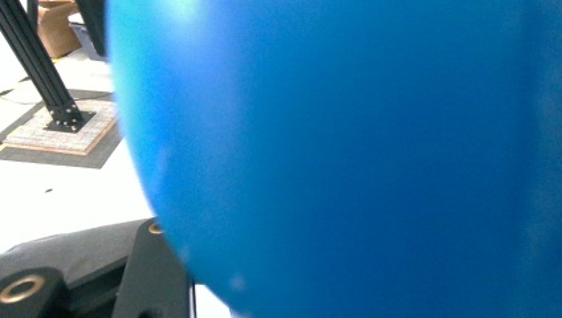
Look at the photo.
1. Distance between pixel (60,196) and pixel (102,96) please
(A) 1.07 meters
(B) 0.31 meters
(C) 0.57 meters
A
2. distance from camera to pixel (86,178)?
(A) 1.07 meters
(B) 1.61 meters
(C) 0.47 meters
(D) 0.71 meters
B
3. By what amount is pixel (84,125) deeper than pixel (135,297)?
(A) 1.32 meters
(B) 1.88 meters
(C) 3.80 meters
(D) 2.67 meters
B
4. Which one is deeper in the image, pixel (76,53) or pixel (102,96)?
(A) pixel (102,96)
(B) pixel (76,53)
B
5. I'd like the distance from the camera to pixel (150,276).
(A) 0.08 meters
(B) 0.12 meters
A
